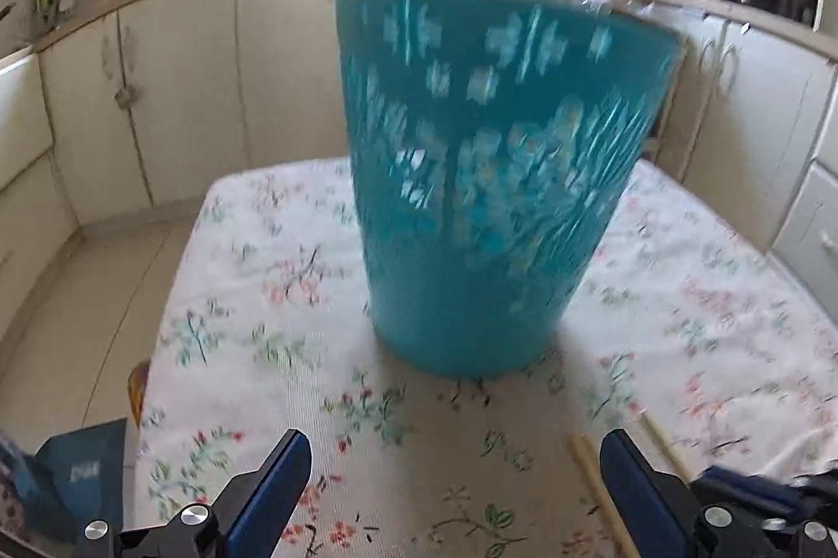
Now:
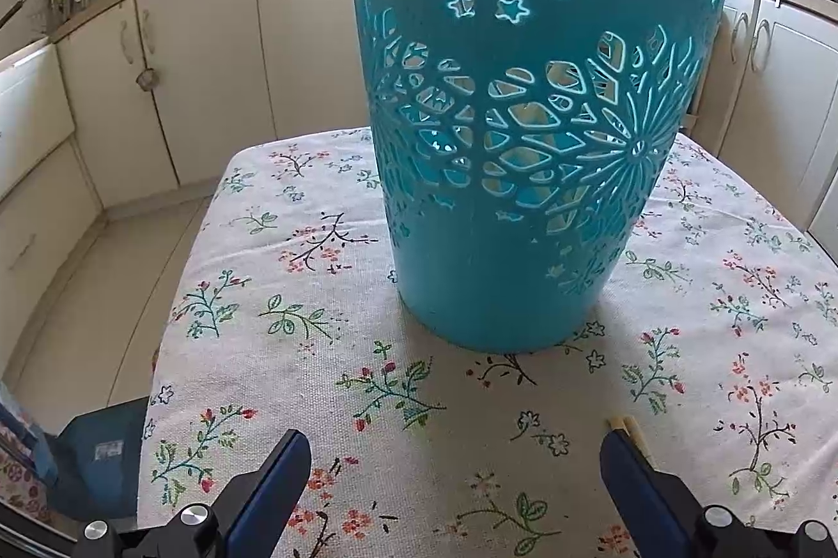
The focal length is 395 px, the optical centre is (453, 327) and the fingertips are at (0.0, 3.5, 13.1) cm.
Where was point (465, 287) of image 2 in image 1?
[435, 321]
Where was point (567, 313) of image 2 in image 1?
[529, 341]
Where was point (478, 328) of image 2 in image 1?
[447, 357]
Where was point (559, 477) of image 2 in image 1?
[524, 489]
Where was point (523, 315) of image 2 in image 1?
[488, 344]
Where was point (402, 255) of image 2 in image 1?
[378, 291]
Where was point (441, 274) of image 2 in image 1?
[414, 309]
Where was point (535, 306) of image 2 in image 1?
[499, 336]
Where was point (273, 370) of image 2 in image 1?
[259, 396]
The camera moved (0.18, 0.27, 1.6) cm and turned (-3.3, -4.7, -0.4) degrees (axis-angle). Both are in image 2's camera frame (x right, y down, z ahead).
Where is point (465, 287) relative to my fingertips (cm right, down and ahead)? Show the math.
Match in image 1: (435, 321)
Lens distortion: small
Corrected for the turn = (435, 321) rotated by (3.3, 4.7, 0.4) degrees = (468, 298)
Parallax in y = 298 - 287 = 11 px
Pixels from centre = 298 - 327 = -29 px
Depth = (focal length * move down - pixels from centre * move ahead) / parallax = (395 * 0.27 - (-29) * 1.6) / 11 = (106.65 - (-46.4)) / 11 = 153.05 / 11 = 13.9 cm
Right of the camera = (x - centre x) * depth / focal length = (465 - 453) * 13.9 / 395 = 0.4 cm
Down from the camera = (y - centre y) * depth / focal length = (287 - 327) * 13.9 / 395 = -1.4 cm
From the fingertips = (right, down, depth) - fingertips = (0.4, -1.4, 13.9) - (0.0, 3.5, 13.1) = (0.4, -4.9, 0.8) cm
Between the fingers? no
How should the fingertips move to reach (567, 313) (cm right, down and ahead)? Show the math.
Match in image 1: (529, 341)
Lens distortion: small
Corrected for the turn = (529, 341) rotated by (3.3, 4.7, 0.4) degrees = (563, 319)
Parallax in y = 319 - 313 = 6 px, too small to triangulate
Depth by eye: about 15.4 cm
Right of the camera: about 4.6 cm
Down from the camera: about -0.6 cm
From the fingertips = (right, down, depth) - fingertips = (4.6, -0.6, 15.4) - (0.0, 3.5, 13.1) = (4.6, -4.1, 2.3) cm
Between the fingers? no
